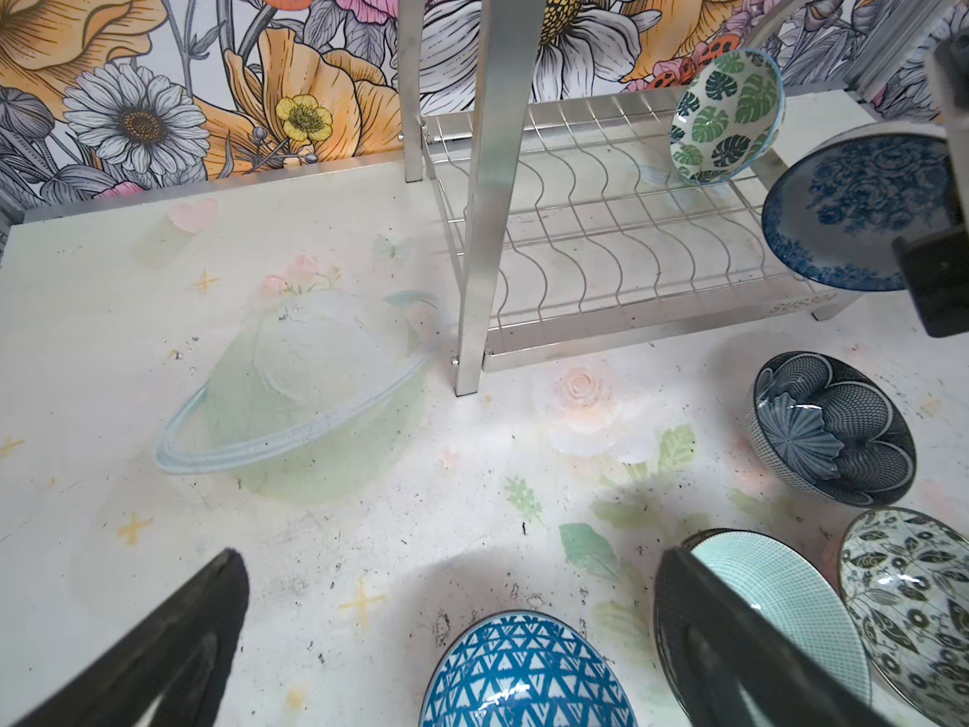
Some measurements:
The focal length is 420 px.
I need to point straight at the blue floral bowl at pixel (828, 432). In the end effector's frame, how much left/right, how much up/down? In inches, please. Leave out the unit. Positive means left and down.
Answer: -12.7, 5.6
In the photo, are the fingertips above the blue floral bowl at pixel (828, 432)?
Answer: no
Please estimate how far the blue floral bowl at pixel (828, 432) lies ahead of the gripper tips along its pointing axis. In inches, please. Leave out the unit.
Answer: 8.8
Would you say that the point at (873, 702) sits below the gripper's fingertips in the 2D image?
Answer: yes
